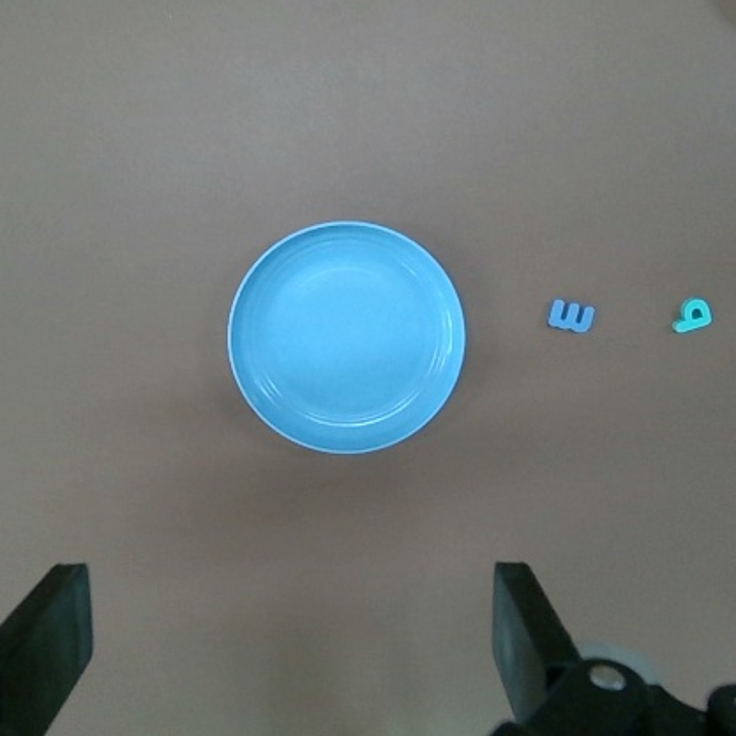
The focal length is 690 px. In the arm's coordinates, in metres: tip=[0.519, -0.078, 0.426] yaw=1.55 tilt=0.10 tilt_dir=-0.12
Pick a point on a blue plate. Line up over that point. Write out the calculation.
Blue plate: pixel (345, 316)
Going straight down, the gripper lands at: (330, 301)
Offset right in the image ~ 0.012 m
Offset up in the image ~ -0.013 m
Image right, in the arm's axes = (cos(yaw), sin(yaw)) = (cos(1.55), sin(1.55)) = (0.021, 1.000)
Image up, in the arm's axes = (-sin(yaw), cos(yaw)) = (-1.000, 0.021)
Move = offset right * image right + offset up * image up = 0.012 * (0.021, 1.000) + (-0.013) * (-1.000, 0.021) = (0.013, 0.012) m
New position = tip + move = (0.519, -0.078) + (0.013, 0.012) = (0.532, -0.066) m
Length of the move = sqrt(0.013**2 + 0.012**2) = 0.018 m
Lined up to begin with (within 0.02 m)? 0.018 < 0.02, so yes
